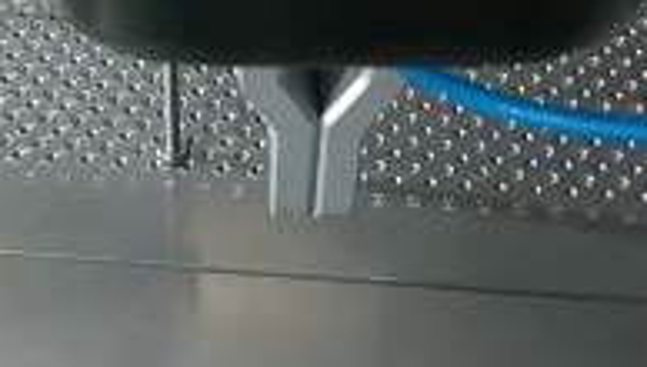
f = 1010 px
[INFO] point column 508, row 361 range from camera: 53 centimeters.
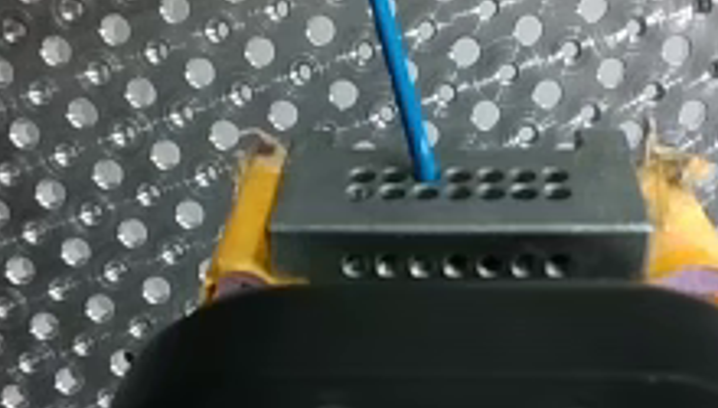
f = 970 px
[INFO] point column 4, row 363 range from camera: 34 centimeters.
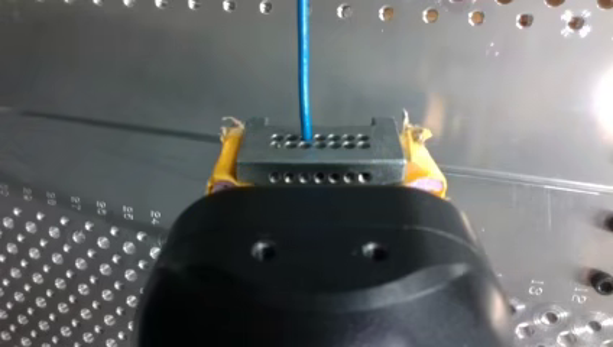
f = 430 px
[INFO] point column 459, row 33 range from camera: 20 centimeters.
